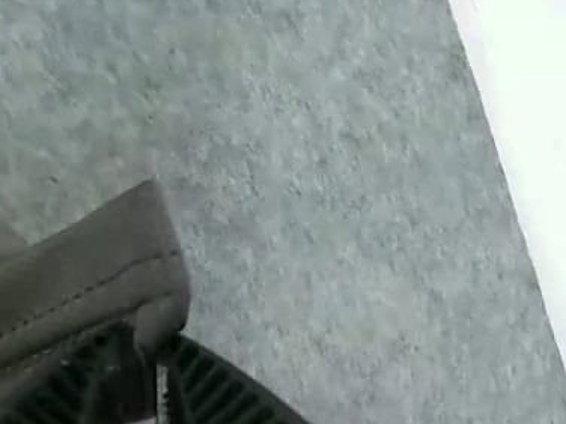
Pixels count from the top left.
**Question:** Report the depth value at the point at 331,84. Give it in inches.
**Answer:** 11.1 in.

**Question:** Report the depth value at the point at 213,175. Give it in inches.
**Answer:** 9.4 in.

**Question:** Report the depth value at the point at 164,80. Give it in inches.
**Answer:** 9.1 in.

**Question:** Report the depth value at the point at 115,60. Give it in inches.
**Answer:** 8.7 in.

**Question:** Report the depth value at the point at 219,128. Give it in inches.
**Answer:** 9.5 in.

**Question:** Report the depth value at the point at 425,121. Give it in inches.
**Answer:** 12.5 in.

